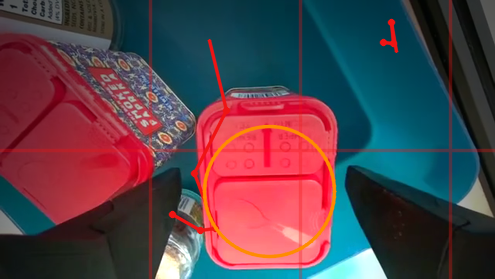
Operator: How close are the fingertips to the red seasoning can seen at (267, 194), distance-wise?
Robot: About 0.7 inches
